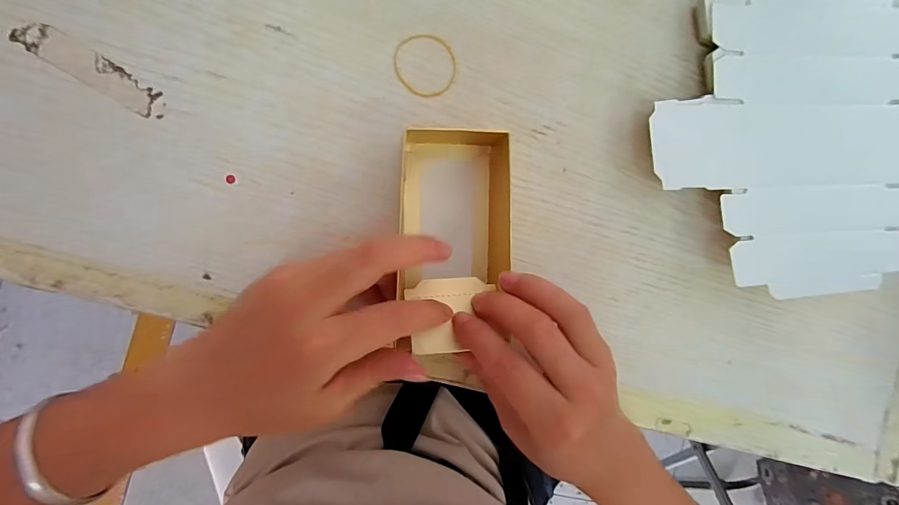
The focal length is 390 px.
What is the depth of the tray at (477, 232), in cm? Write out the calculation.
Edge pixels: (459, 130), (450, 358)
Actual size ≈ 12.7 cm
Size in pixels = √((459 − 450)² + (358 − 130)²) = 228 px
Distance = focal length × actual size / size in pixels = 390 × 12.7 / 228 = 21.7 cm
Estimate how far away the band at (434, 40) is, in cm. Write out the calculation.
Edge pixels: (392, 66), (458, 66)
Actual size ≈ 3.8 cm
Size in pixels = 458 − 392 = 66 px
Distance = focal length × actual size / size in pixels = 390 × 3.8 / 66 = 22.5 cm
